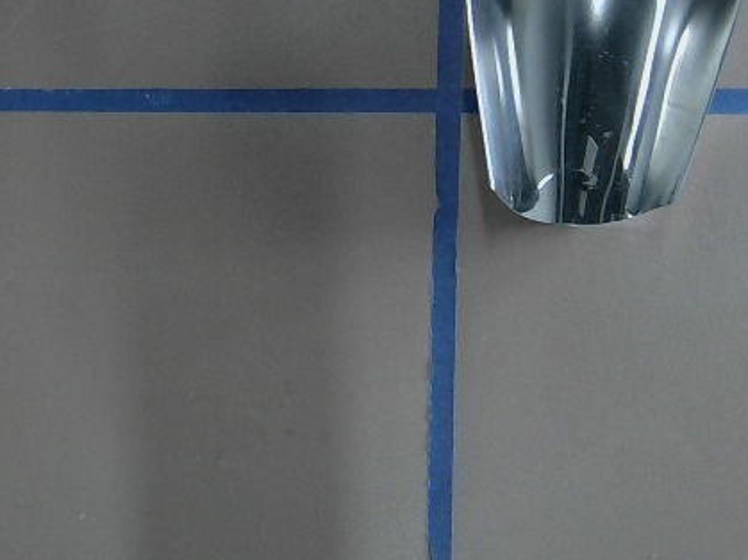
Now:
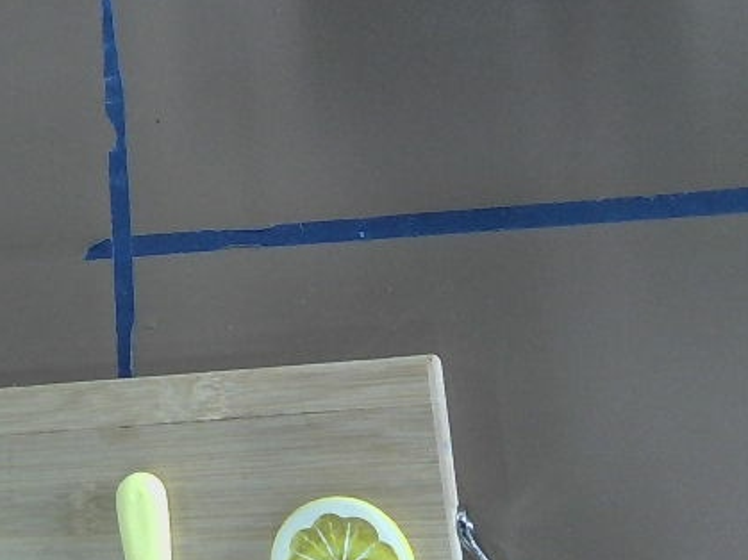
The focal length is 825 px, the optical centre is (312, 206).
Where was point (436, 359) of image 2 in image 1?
out of view
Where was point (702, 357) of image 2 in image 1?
[78, 241]
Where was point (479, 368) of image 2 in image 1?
out of view
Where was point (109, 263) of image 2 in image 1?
out of view
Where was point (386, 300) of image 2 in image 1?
out of view
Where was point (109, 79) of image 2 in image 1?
out of view
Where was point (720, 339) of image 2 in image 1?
[95, 226]
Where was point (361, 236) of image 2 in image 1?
out of view
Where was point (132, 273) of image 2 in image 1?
out of view
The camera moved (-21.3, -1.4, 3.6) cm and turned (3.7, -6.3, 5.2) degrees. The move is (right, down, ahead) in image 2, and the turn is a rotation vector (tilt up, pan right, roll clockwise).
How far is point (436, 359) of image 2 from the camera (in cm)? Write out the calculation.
Match in image 1: out of view, so can't triangulate
Estimated depth ≈ 34.4 cm
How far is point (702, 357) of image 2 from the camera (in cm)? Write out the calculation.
Match in image 1: (78, 241)
Lens distortion: small
Without the rotation = (78, 241) rotated by (-3.7, 6.3, -5.2) degrees = (179, 310)
Parallax in x = 179 - 702 = -523 px
Pixels from centre = 179 - 312 = -133 px
Depth = (focal length × move right - pixels from centre × move ahead) / parallax = (825 × (-21.3) - (-133) × 3.6) / (-523) = (-17572.5 - (-478.8)) / (-523) = -17093.7 / (-523) = 32.7 cm
